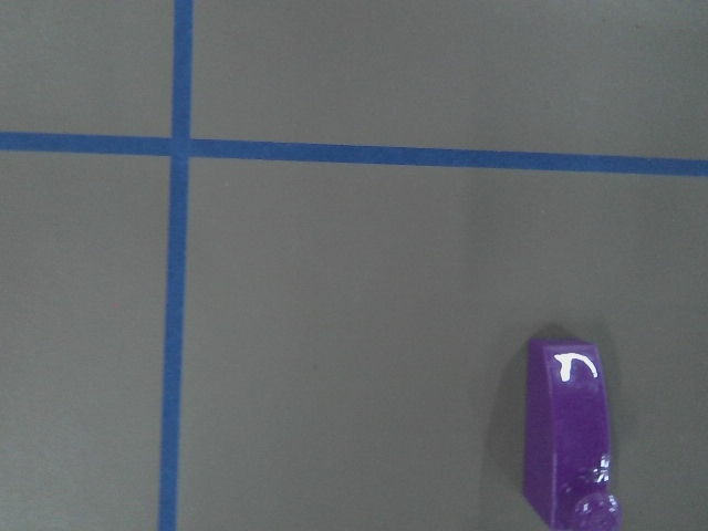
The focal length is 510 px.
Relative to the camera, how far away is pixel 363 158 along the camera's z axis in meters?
0.290

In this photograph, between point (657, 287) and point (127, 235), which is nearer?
point (127, 235)

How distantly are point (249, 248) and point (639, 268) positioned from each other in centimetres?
23.1

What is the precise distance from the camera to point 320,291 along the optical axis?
0.292 meters

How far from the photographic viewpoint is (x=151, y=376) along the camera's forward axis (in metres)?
0.285

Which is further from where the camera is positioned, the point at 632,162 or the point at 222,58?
the point at 632,162

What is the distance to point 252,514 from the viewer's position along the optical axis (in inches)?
11.59

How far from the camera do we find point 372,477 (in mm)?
300

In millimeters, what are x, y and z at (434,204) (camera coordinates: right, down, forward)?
(46, -37, 295)

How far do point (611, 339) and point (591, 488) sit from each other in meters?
0.088

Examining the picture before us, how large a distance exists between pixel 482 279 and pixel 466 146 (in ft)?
0.253

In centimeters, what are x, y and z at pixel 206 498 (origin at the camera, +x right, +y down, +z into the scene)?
(-8.4, 13.0, 29.2)

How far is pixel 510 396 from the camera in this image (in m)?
0.306

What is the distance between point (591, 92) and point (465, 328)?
0.511 feet

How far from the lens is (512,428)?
1.006ft

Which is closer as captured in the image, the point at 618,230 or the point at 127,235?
the point at 127,235

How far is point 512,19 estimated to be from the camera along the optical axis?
0.294m

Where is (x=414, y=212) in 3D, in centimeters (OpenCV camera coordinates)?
(3.4, -3.2, 29.4)

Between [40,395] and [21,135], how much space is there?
141 millimetres

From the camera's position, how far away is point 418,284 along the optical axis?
29.7 centimetres

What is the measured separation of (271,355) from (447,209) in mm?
130
